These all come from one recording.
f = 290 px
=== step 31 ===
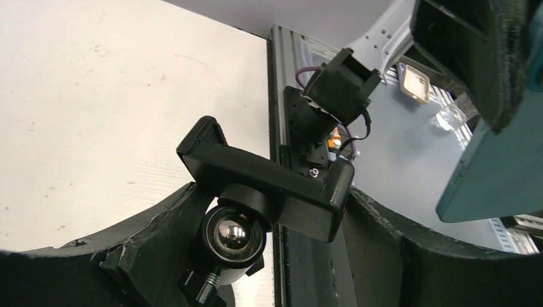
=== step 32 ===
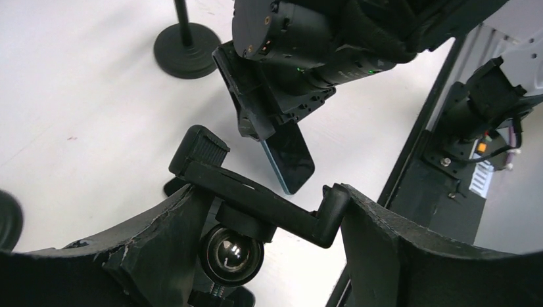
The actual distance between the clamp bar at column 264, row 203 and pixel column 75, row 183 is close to 37 cm.
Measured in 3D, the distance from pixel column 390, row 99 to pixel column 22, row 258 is 51 cm.
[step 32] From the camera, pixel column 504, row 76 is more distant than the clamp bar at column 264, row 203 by 25 cm.
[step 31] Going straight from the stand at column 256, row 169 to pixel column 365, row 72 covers 29 cm.
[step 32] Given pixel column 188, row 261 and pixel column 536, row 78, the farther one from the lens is pixel column 536, row 78.
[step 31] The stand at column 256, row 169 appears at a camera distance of 11 cm.
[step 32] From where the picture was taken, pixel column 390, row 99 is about 48 cm away.
